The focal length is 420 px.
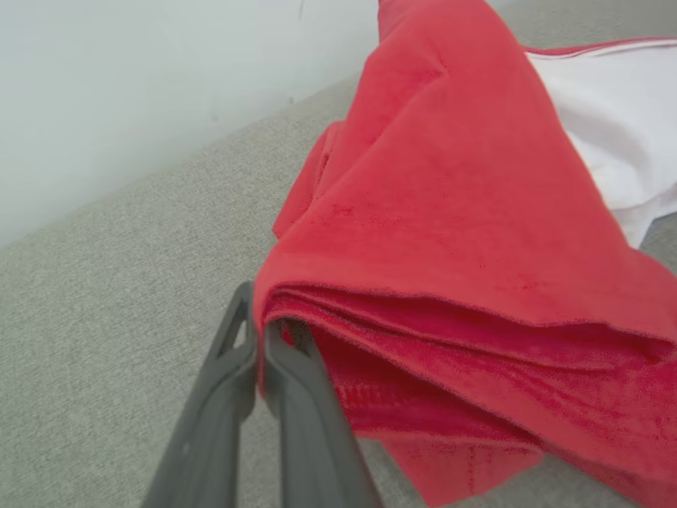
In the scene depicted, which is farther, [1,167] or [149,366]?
[1,167]

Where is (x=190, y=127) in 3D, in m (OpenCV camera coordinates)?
(-0.154, -0.134, 0.420)

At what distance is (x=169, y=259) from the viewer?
0.690ft

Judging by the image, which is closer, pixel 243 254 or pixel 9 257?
pixel 243 254

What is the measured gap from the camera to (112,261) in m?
0.216

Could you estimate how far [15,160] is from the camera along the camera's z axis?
33.5 centimetres

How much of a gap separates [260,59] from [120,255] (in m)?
0.285

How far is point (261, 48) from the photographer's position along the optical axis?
0.410 meters

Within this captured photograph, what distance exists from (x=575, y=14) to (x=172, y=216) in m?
0.328

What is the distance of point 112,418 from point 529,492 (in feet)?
0.493

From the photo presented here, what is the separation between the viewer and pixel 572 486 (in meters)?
0.141

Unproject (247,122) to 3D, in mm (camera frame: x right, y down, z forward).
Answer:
(-101, -146, 455)

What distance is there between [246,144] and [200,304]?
0.451 feet

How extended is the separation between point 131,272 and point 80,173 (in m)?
0.246

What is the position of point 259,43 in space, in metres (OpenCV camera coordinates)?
(-0.078, -0.209, 0.406)

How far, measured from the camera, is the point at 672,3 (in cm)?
32.9

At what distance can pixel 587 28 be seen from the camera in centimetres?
31.6

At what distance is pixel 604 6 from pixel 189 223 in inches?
13.50

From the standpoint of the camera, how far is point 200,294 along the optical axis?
7.57 inches

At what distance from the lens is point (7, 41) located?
28.0cm

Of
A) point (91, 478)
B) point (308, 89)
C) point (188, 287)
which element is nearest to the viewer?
point (91, 478)

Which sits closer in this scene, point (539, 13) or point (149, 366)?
point (149, 366)

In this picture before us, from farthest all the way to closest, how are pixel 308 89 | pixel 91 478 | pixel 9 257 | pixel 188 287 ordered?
pixel 308 89, pixel 9 257, pixel 188 287, pixel 91 478
